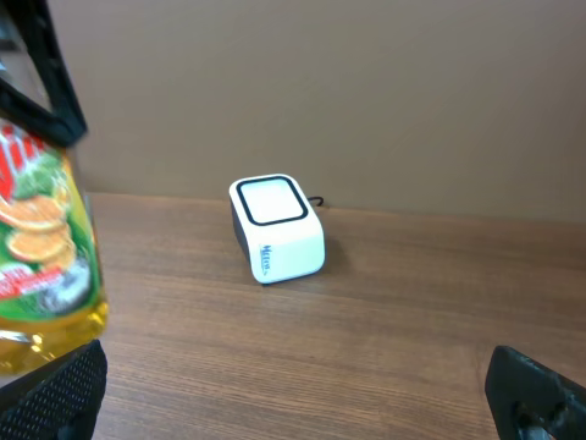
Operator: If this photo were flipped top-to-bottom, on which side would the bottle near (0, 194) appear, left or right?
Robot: left
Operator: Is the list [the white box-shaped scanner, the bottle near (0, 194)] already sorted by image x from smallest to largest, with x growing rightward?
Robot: no
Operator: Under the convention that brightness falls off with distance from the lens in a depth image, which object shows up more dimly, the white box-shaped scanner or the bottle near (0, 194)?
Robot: the white box-shaped scanner
